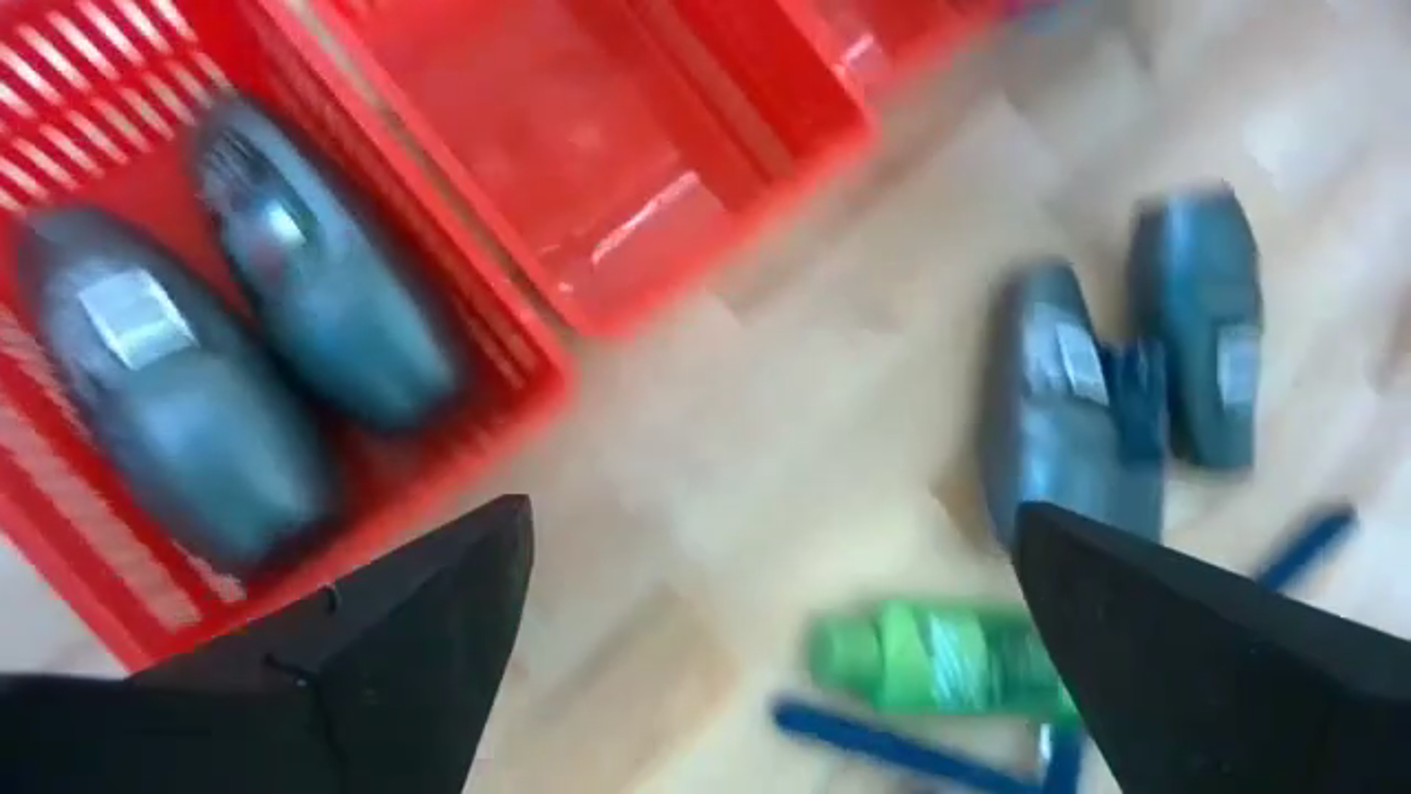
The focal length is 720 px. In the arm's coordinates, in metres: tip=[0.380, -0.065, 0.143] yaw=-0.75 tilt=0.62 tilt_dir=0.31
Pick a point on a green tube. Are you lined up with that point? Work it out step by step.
Green tube: at (942, 660)
Going straight down, the gripper lands at: (611, 534)
Gap right in the image ≈ 0.100 m
Gap up in the image ≈ -0.040 m
Image right, in the arm's axes = (cos(yaw), sin(yaw)) = (cos(-0.75), sin(-0.75)) = (0.732, -0.682)
Image up, in the arm's axes = (-sin(yaw), cos(yaw)) = (0.682, 0.732)
Move = gap right × image right + gap up × image up = 0.100 × (0.732, -0.682) + (-0.040) × (0.682, 0.732) = (0.046, -0.097) m
Target = tip + move = (0.380, -0.065) + (0.046, -0.097) = (0.426, -0.162) m
Length of the move = √(0.046² + (-0.097)²) = 0.107 m
Lined up (within 0.02 m)? 0.107 ≥ 0.02, so no
